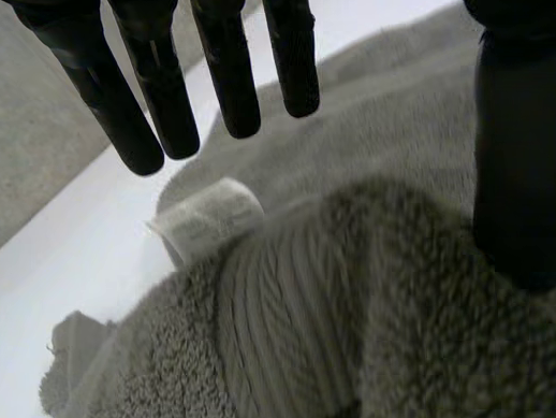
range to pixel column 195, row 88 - 579 millimeters
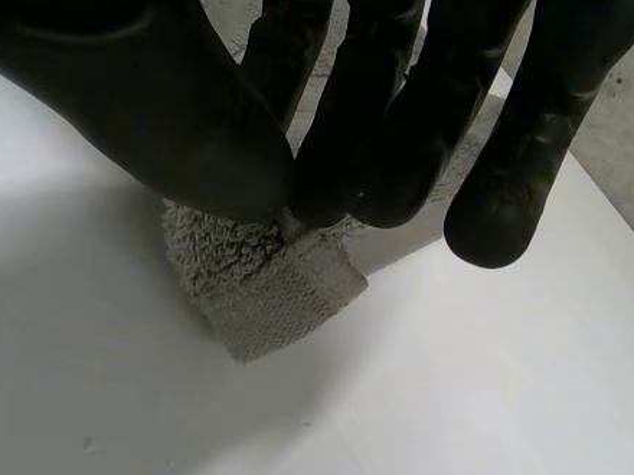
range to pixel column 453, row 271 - 278 millimeters
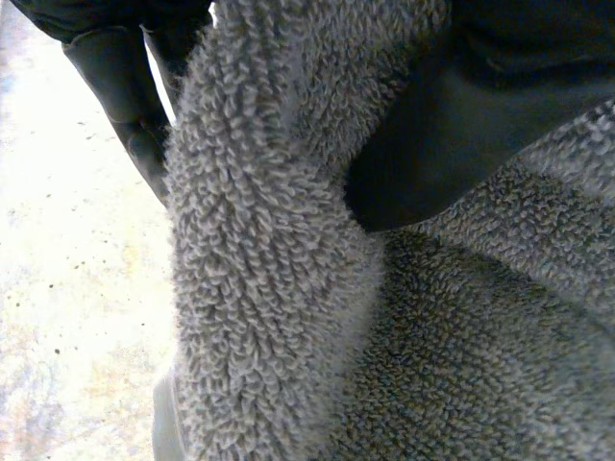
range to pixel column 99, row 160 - 608 millimeters
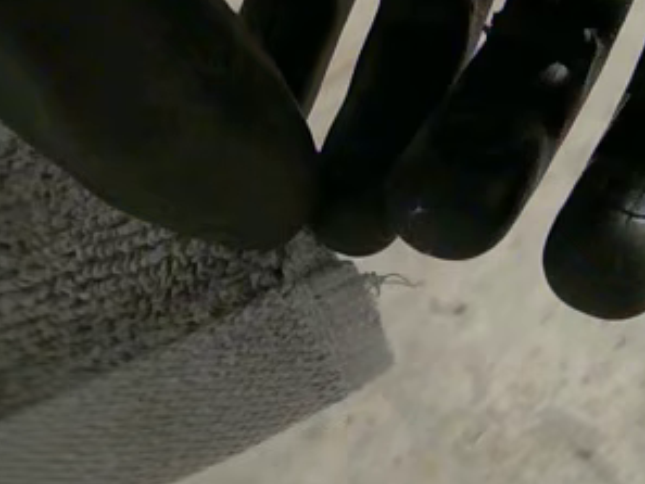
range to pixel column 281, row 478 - 533 millimeters
